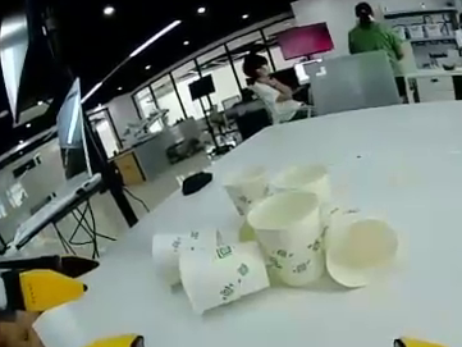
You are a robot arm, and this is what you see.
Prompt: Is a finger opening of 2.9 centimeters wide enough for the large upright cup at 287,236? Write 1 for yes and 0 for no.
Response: 0

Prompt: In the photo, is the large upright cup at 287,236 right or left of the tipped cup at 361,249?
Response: left

